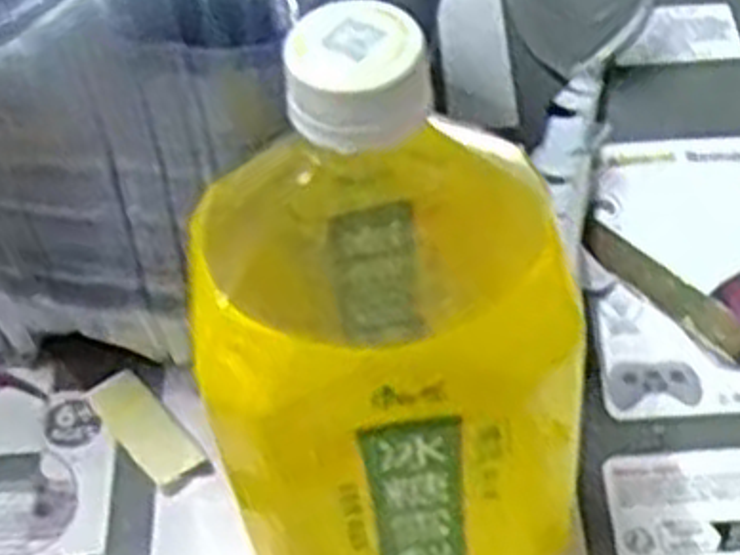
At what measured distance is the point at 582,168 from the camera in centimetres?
50.1

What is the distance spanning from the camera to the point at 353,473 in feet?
1.090

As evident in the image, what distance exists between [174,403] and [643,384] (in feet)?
0.524

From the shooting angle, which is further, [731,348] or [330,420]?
[731,348]

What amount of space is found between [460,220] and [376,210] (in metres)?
0.030

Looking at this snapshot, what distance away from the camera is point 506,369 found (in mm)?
313

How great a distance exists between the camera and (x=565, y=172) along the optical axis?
48.9cm

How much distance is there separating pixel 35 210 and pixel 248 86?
90 millimetres

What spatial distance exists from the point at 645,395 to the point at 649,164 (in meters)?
0.104

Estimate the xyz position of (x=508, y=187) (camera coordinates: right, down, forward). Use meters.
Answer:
(0.038, -0.025, 0.373)

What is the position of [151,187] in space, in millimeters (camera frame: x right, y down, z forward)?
(-60, -25, 375)

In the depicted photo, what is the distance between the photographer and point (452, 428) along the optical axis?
0.324 m

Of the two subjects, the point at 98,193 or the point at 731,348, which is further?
the point at 731,348

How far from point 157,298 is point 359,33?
0.540 feet

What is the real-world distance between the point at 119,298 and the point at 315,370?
0.137 metres

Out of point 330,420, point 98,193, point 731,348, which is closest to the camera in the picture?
point 330,420

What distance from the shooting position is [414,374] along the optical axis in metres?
0.305

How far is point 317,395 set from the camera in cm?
30.8

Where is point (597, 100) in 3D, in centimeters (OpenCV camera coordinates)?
(9.0, -7.0, 52.8)

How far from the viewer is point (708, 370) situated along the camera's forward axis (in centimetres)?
46.4

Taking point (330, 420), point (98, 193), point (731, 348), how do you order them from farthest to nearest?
point (731, 348) → point (98, 193) → point (330, 420)

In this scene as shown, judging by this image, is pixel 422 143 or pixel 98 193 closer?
pixel 422 143

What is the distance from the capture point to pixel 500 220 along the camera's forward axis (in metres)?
0.385
